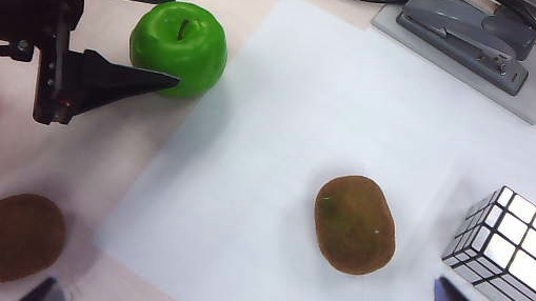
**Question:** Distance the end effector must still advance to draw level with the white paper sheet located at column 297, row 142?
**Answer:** About 10.9 inches

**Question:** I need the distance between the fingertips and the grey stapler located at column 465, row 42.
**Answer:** About 16.7 inches

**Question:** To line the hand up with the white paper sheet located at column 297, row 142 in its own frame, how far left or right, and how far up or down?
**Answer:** Right 0.3 inches / down 6.8 inches

